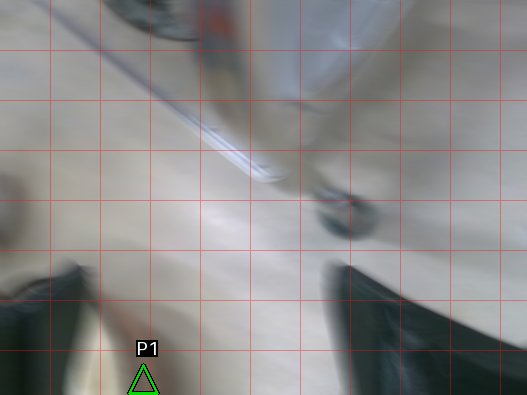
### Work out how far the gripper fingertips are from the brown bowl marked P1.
10.9 centimetres

